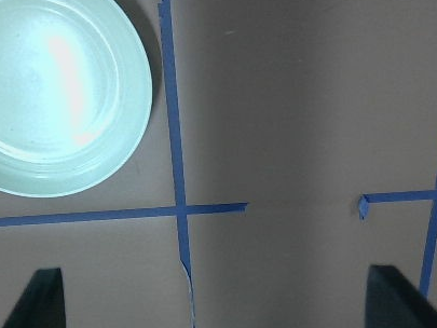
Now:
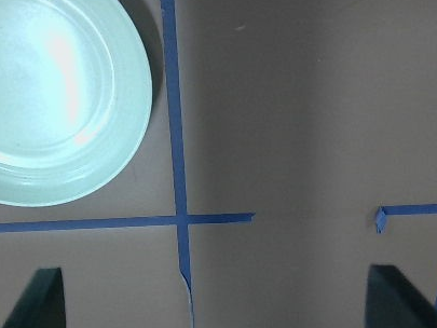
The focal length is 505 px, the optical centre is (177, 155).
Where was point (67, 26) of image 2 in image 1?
[76, 33]
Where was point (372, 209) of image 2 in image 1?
[355, 197]
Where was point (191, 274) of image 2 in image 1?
[191, 264]
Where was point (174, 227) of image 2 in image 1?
[174, 217]
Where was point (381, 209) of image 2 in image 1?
[363, 197]
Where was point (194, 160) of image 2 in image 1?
[191, 153]
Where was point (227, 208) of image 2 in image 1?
[222, 199]
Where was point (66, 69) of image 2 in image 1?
[75, 72]
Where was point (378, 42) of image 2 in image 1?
[352, 43]
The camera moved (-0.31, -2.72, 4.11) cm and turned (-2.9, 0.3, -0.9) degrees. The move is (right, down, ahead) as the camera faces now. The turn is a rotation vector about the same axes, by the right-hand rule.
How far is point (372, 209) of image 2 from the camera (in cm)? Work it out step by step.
Same point in image 1: (355, 197)
Lens distortion: small
Corrected for the turn = (355, 197) rotated by (2.9, -0.3, 0.9) degrees = (351, 174)
Parallax in y = 174 - 209 = -35 px
Pixels from centre = 174 - 155 = 19 px
Depth = (focal length * move down - pixels from centre * move ahead) / parallax = (505 * (-2.72) - 19 * 4.11) / (-35) = (-1373.6 - 78.09) / (-35) = -1451.69 / (-35) = 41.5 cm
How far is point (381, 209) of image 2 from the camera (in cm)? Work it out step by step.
Same point in image 1: (363, 197)
Lens distortion: small
Corrected for the turn = (363, 197) rotated by (2.9, -0.3, 0.9) degrees = (359, 174)
Parallax in y = 174 - 209 = -35 px
Pixels from centre = 174 - 155 = 19 px
Depth = (focal length * move down - pixels from centre * move ahead) / parallax = (505 * (-2.72) - 19 * 4.11) / (-35) = (-1373.6 - 78.09) / (-35) = -1451.69 / (-35) = 41.5 cm
